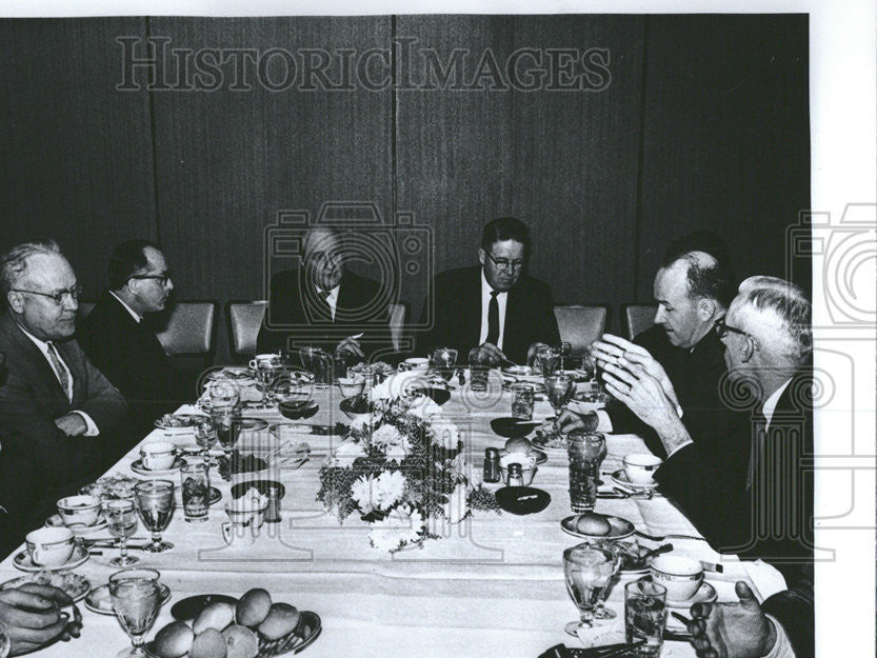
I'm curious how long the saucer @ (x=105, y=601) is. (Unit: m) Around 0.14 meters long.
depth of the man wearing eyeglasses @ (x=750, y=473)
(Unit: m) Approximately 2.12 meters.
